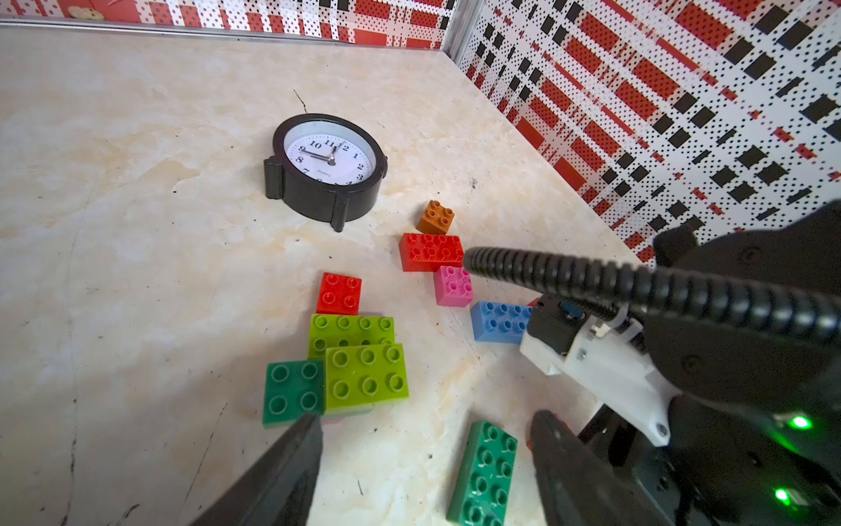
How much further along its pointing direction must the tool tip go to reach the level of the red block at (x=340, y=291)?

Only counting the approach direction, the red block at (x=340, y=291) is forward of the fingertip plane by 0.140 meters.

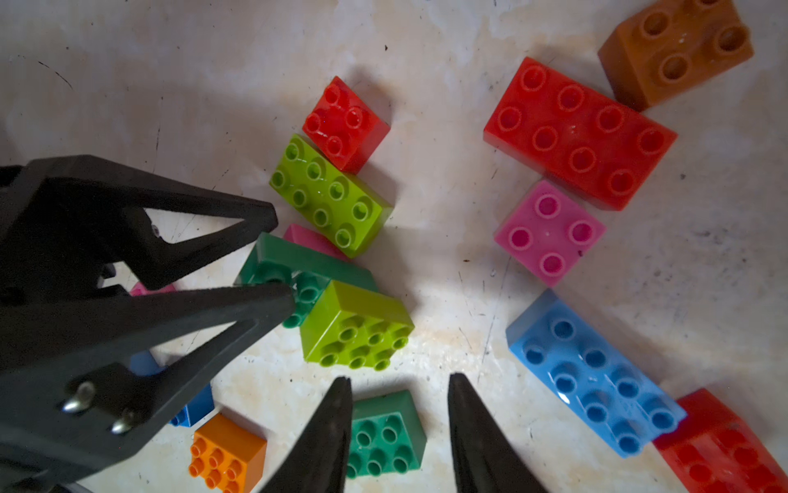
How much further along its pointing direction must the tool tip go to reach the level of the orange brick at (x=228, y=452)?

Only counting the approach direction, the orange brick at (x=228, y=452) is forward of the fingertip plane by 0.046 meters.

